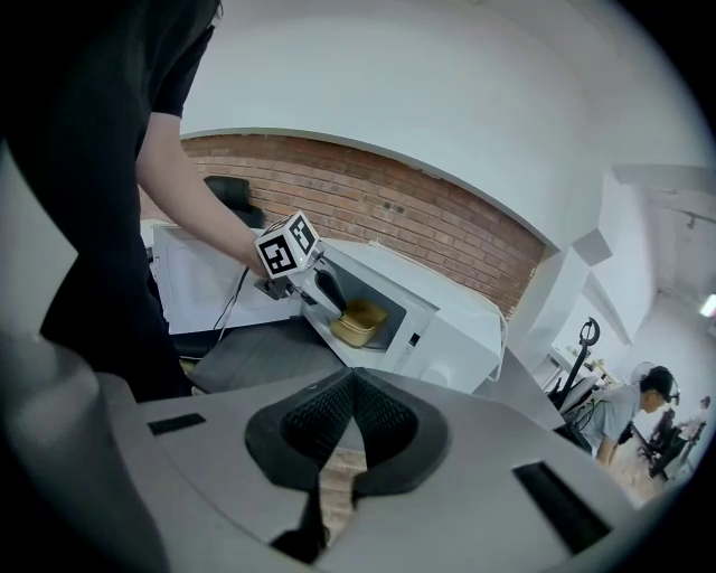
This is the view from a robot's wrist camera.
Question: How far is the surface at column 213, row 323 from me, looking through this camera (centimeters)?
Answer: around 32.5 centimeters

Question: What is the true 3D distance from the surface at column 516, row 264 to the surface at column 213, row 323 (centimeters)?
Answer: around 149.1 centimeters

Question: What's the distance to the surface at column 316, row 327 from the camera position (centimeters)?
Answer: around 45.7 centimeters

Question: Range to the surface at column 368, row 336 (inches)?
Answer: around 15.2 inches

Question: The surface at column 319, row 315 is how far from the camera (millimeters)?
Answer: around 477 millimeters

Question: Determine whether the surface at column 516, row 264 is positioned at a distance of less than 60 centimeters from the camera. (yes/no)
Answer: no

